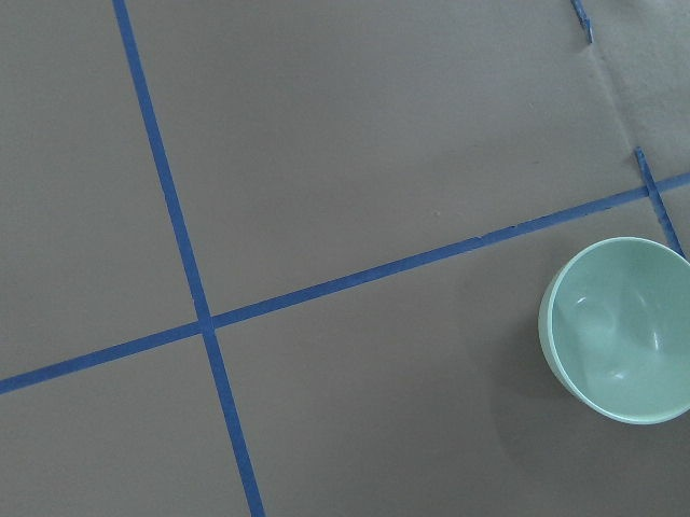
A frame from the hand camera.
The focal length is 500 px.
Operator: How far is the surface at <250, 422> from where the picture was taken? Answer in a sentence.
Robot: That's 38.4 cm.
Operator: Looking at this photo, would you say the surface at <579, 92> is nearer to the camera than the surface at <673, 276>?
Robot: no
Operator: distance from camera to the surface at <561, 53>? Tell me briefly.
Robot: Roughly 46.0 cm from the viewpoint.
Operator: what is distance between the surface at <561, 53> and the surface at <15, 135>
Tell me briefly.
Robot: ~47.7 cm
Operator: If I'm looking through this camera, how far away is the surface at <15, 135>? Answer in a sentence.
Robot: The surface at <15, 135> sits about 40.5 cm away.
Operator: From the camera, how far is the surface at <543, 383>? Tell me briefly.
Robot: 40.9 cm.
Operator: what is distance between the surface at <673, 276> and the surface at <543, 383>
Tell me briefly.
Robot: 13.0 cm or so.
Operator: From where this photo was taken, how far away is the surface at <392, 338>? Tell me briefly.
Robot: 40.4 cm or so.
